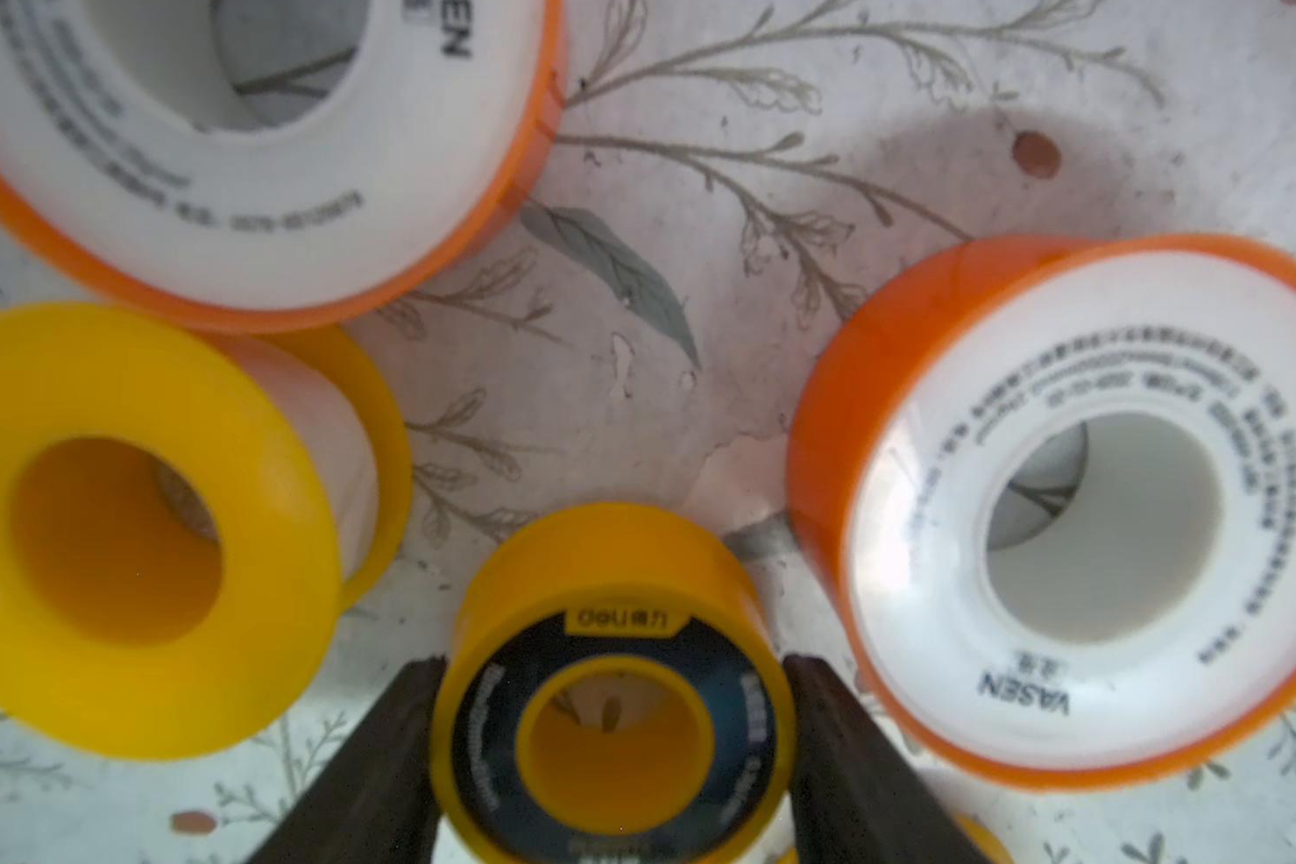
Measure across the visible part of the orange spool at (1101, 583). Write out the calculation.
Physical size ~ 6.9 cm
Opposite edges: (1098, 244), (1103, 786)
Apparent size = sqrt((1103 - 1098)**2 + (786 - 244)**2) = 542 px
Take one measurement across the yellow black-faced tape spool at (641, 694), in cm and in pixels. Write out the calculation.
Physical size ~ 4.6 cm
Opposite edges: (439, 693), (789, 696)
Apparent size = sqrt((789 - 439)**2 + (696 - 693)**2) = 350 px
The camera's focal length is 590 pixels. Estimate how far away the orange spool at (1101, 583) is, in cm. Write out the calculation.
Depth = focal length * physical size / apparent size = 590 * 6.9 / 542 = 7.5 cm
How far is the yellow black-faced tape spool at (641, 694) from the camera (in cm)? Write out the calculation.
Depth = focal length * physical size / apparent size = 590 * 4.6 / 350 = 7.8 cm
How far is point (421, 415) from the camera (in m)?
0.093
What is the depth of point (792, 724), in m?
0.080
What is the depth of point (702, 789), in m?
0.082
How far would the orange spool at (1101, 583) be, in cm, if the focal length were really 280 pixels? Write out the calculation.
Depth = focal length * physical size / apparent size = 280 * 6.9 / 542 = 3.6 cm
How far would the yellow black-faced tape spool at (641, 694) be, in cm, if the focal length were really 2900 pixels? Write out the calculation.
Depth = focal length * physical size / apparent size = 2900 * 4.6 / 350 = 38.1 cm
